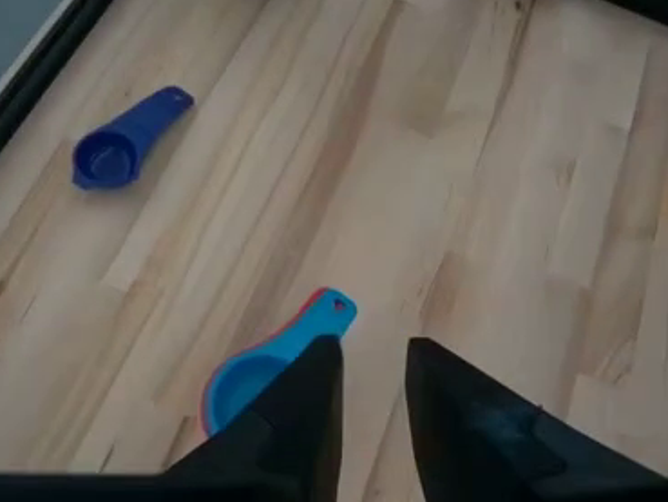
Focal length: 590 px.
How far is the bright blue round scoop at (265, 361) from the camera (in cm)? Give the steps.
Physical size ~ 13.1 cm
Edge pixels: (201, 412), (346, 299)
Size in pixels = sqrt((346 - 201)**2 + (412 - 299)**2) = 184 px
Distance from the camera = focal length * physical size / size in pixels = 590 * 13.1 / 184 = 42.0 cm
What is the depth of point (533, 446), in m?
0.066
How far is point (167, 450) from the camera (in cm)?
43.2
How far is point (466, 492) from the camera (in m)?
0.076
